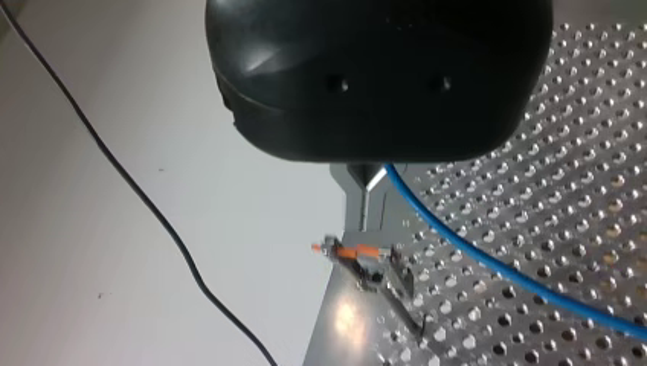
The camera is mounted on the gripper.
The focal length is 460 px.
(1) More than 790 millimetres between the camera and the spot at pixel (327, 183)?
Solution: no
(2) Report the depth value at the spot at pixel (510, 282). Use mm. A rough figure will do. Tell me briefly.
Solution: Roughly 329 millimetres.
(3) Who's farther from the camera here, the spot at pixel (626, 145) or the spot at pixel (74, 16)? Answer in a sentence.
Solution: The farther one is the spot at pixel (74, 16).
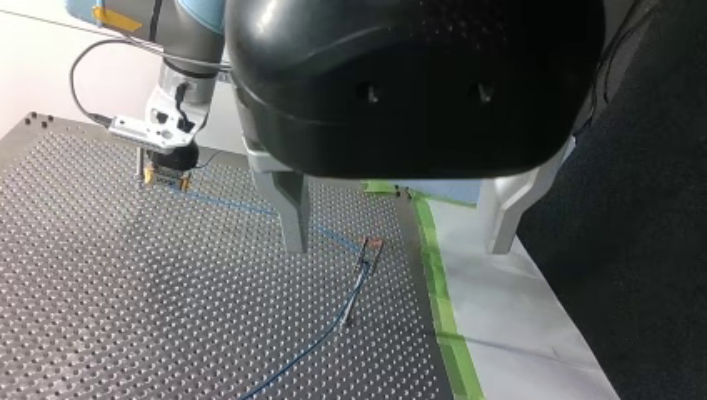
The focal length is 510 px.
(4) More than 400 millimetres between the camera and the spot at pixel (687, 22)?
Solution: yes
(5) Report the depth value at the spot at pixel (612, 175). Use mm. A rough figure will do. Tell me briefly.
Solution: Roughly 1020 millimetres.
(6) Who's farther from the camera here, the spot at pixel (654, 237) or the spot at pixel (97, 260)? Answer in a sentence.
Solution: The farther one is the spot at pixel (654, 237).
